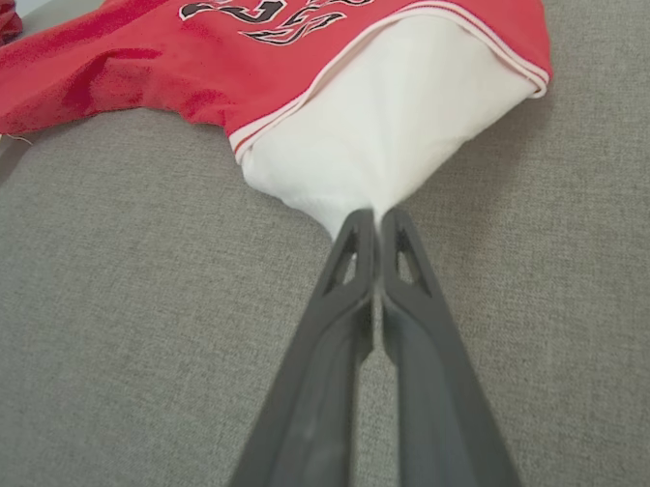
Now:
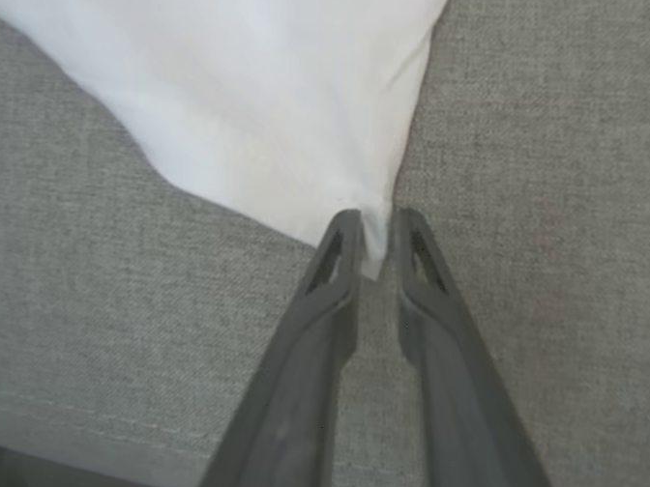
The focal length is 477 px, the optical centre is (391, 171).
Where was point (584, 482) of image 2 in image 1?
out of view
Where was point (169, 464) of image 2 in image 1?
out of view
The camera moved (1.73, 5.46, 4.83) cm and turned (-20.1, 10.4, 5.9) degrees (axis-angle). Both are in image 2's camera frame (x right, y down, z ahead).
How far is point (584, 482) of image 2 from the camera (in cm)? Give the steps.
Same point in image 1: out of view, so can't triangulate
Depth by eye ~ 9.9 cm
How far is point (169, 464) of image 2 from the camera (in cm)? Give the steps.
Same point in image 1: out of view, so can't triangulate
Depth by eye ~ 11.9 cm
